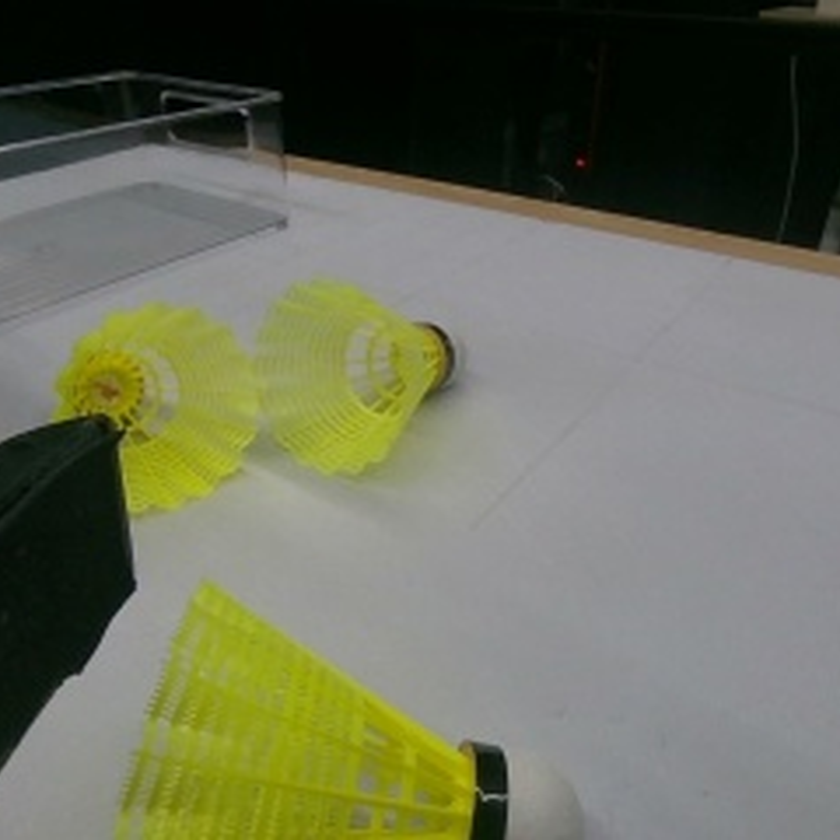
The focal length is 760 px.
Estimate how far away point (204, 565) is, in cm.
22.1
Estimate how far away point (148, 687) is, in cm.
18.5
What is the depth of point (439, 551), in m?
0.227
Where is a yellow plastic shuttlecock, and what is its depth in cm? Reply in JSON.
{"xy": [351, 362], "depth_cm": 28.6}
